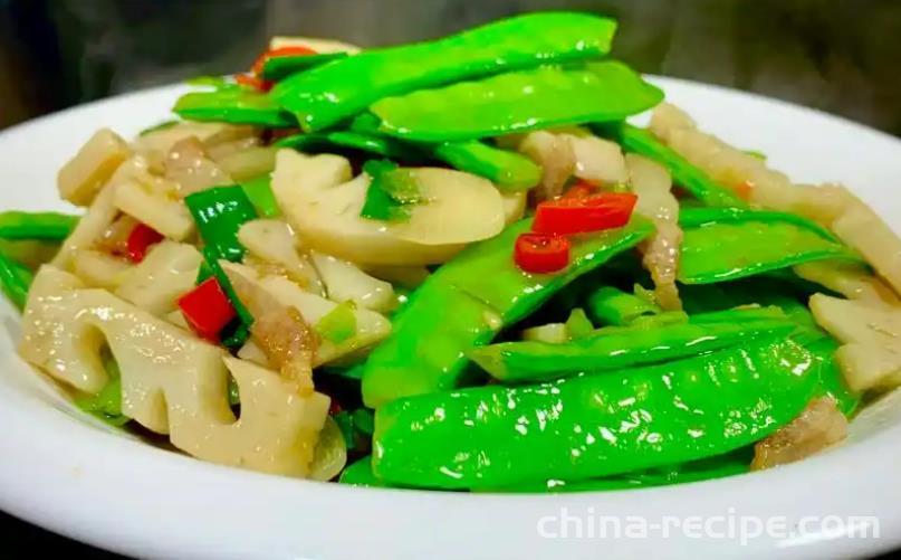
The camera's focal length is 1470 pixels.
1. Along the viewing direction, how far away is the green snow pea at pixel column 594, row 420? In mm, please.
Around 226 mm
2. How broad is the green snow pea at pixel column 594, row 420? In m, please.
Around 0.015 m
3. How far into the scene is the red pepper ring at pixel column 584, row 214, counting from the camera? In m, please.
Around 0.250 m
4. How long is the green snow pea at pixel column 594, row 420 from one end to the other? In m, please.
Around 0.069 m
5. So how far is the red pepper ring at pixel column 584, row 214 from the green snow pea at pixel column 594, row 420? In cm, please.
Around 4.1 cm
